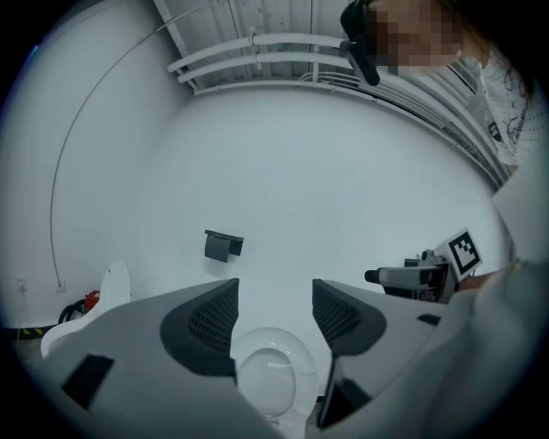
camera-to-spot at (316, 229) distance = 65.0 cm
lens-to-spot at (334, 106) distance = 86.1 cm
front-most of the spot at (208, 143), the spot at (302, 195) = the spot at (302, 195)
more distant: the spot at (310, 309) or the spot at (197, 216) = the spot at (197, 216)
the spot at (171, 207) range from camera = 74.5 cm
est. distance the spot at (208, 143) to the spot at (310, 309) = 126.9 cm
